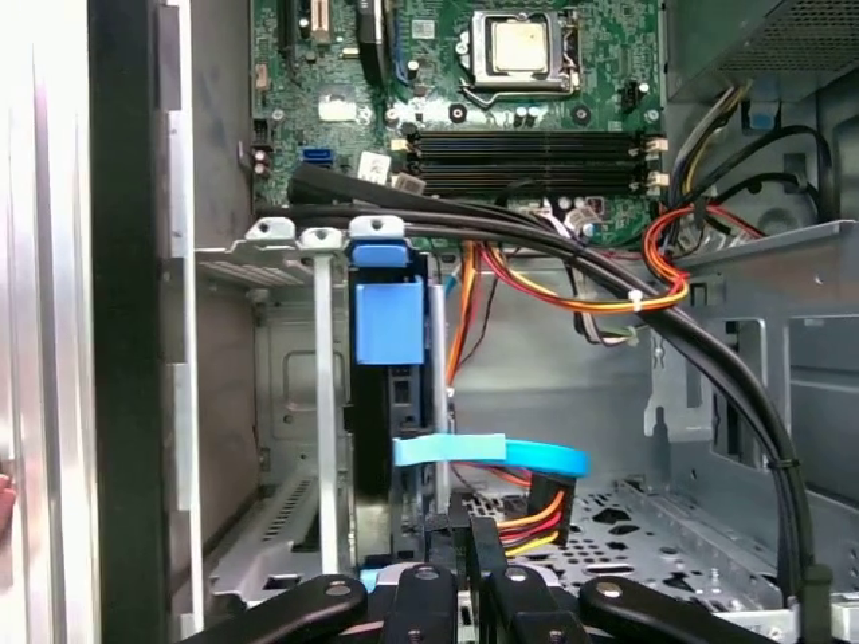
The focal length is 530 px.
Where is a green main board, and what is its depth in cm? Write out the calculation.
Pixel: (619, 32)
Opposite edges: (254, 101), (659, 101)
Size in the image = 659 - 254 = 405 px
True size ≈ 24.4 cm
Depth = focal length × true size / size in the image = 530 × 24.4 / 405 = 31.9 cm
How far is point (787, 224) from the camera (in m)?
0.336
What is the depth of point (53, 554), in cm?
31.8
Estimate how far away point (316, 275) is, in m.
0.173
